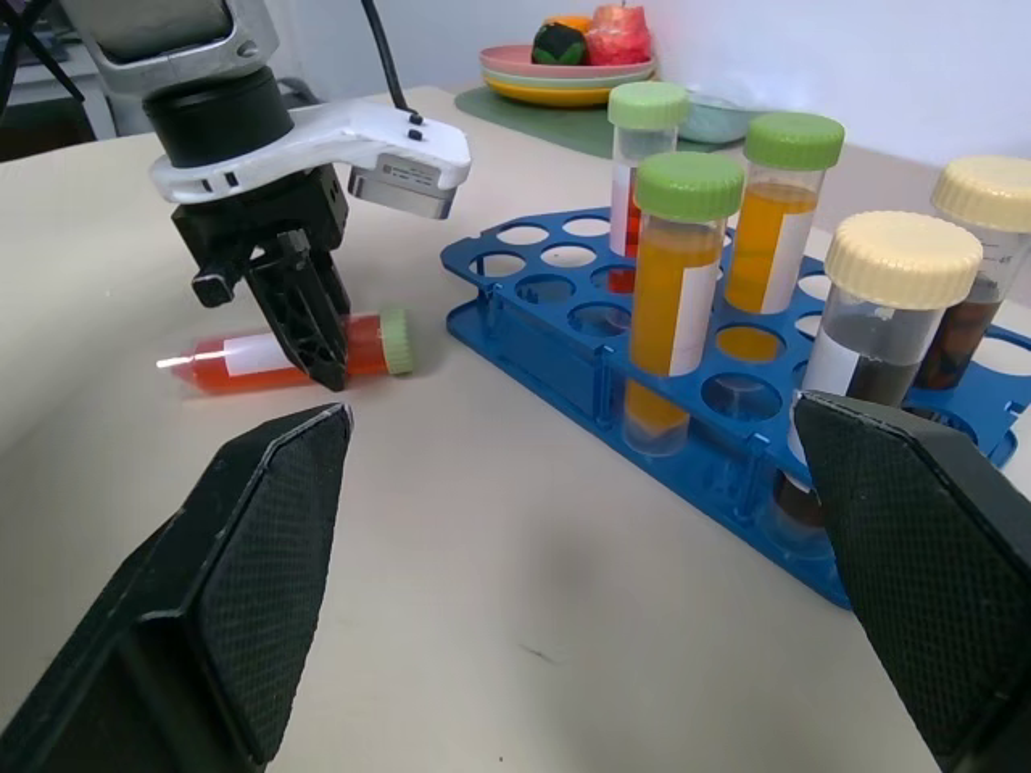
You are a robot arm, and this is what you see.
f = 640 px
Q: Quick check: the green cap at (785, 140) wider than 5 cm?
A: No
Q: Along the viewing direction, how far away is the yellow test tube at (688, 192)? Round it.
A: Roughly 20 cm from the viewpoint.
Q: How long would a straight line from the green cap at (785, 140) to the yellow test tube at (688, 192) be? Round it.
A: ~6 cm
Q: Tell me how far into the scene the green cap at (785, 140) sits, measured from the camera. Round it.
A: 23 cm from the camera.
